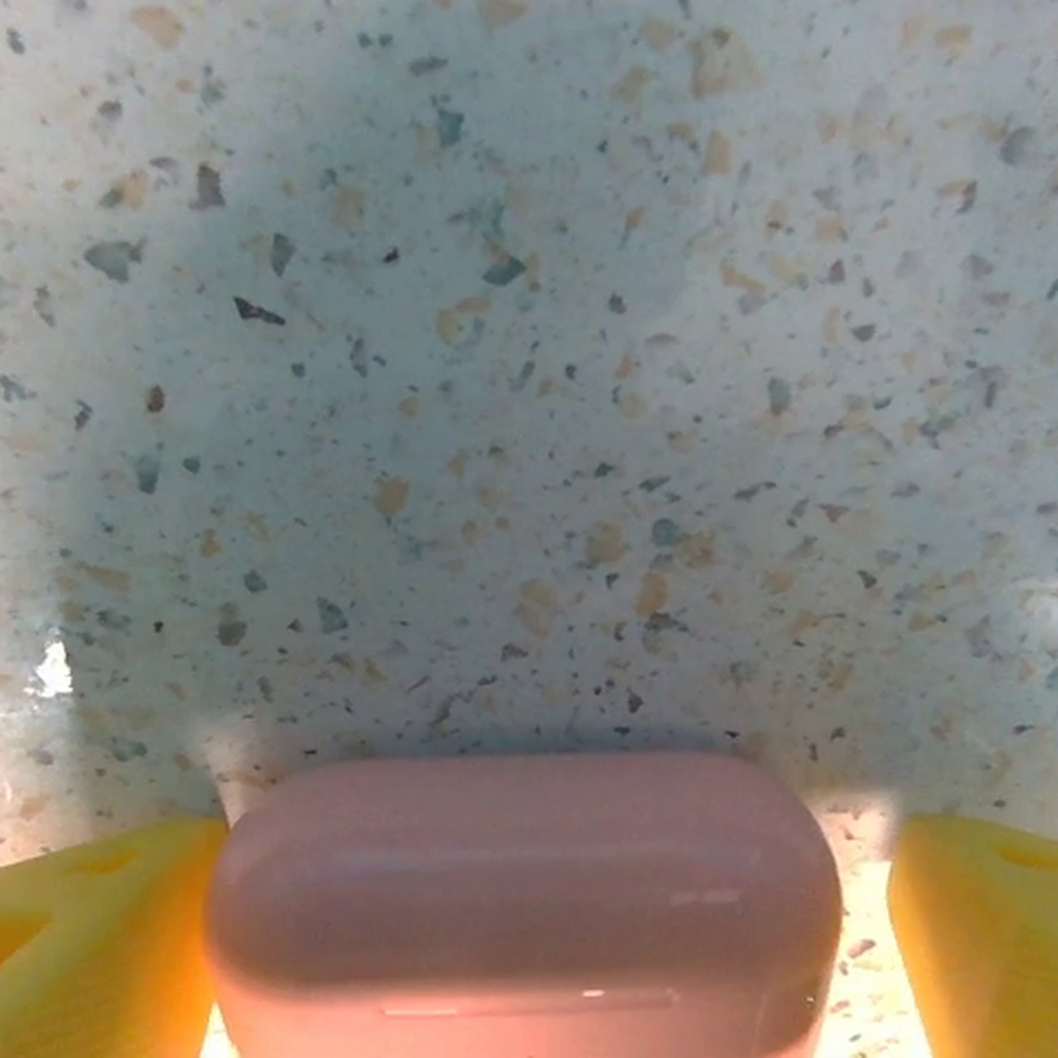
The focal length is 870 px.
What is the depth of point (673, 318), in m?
0.073
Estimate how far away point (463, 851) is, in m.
0.074
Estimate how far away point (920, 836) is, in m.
0.086
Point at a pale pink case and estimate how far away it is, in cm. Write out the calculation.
Location: (629, 904)
Opposite edges: (210, 905), (838, 905)
Apparent size = 838 - 210 = 628 px
True size: about 5.7 cm
Distance from the camera = focal length * true size / apparent size = 870 * 5.7 / 628 = 7.9 cm
